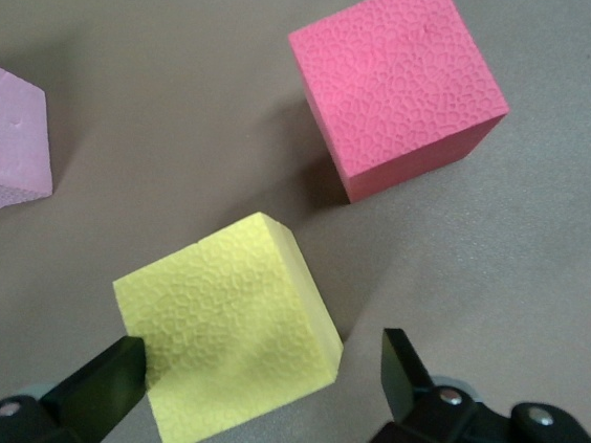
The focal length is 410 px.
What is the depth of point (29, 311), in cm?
21.7
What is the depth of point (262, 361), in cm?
13.3
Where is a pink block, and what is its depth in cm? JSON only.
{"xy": [0, 165], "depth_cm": 19.2}
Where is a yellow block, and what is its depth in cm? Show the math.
Pixel: (228, 314)
Opposite edges: (186, 248), (262, 413)
Span in pixels = √((262 - 186)² + (413 - 248)²) = 182 px
Physical span ≈ 6.0 cm
Distance from the camera = focal length × physical span / span in pixels = 410 × 6.0 / 182 = 13.5 cm
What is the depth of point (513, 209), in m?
0.190
